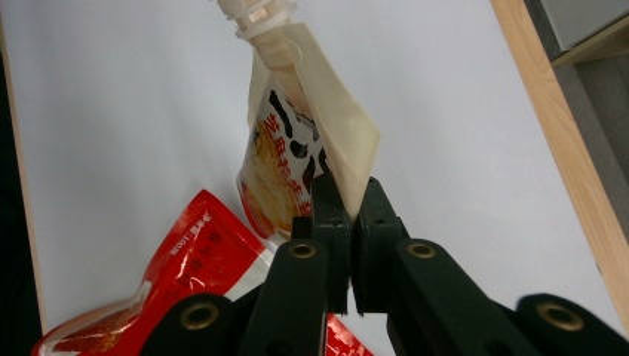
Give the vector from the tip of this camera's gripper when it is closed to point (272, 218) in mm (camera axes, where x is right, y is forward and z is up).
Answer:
(-31, 61, -15)

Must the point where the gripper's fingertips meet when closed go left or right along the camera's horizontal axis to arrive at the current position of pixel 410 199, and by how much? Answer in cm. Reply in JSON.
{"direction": "right", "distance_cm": 8.3}

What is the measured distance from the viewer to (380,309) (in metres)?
0.081

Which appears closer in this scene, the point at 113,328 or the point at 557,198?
the point at 113,328

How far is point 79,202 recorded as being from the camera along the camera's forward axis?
0.772 ft

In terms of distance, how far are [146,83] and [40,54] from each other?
0.079 meters

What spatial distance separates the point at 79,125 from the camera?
24.7 centimetres

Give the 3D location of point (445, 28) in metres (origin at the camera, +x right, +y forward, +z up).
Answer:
(0.153, 0.371, 0.172)

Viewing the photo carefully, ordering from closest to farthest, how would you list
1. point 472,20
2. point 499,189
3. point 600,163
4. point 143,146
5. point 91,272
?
point 91,272 < point 143,146 < point 499,189 < point 472,20 < point 600,163

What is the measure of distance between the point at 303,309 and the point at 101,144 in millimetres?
258

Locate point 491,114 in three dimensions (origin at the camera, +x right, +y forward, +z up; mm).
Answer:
(199, 359, 70)

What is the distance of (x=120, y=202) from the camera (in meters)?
0.242

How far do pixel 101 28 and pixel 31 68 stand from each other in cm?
6.1

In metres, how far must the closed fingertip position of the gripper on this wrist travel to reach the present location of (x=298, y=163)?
0.021

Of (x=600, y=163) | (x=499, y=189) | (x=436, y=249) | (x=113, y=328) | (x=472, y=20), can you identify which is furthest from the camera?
(x=600, y=163)

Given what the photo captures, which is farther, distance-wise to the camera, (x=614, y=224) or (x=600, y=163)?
(x=600, y=163)

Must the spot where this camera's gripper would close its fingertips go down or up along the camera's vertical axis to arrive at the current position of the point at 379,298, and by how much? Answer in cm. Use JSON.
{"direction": "down", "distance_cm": 2.4}

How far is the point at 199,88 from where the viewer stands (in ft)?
0.918

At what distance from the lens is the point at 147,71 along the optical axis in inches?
10.67

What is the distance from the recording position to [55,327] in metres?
0.215

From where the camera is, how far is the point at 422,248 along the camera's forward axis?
0.072 metres

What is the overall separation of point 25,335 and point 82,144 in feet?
0.463

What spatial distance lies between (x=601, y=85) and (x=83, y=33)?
180.2 cm

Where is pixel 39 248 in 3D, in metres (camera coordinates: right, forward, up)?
(-0.191, 0.223, -0.049)

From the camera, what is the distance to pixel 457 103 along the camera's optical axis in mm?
350

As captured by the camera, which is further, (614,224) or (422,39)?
(614,224)

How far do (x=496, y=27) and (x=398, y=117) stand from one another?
19.8cm
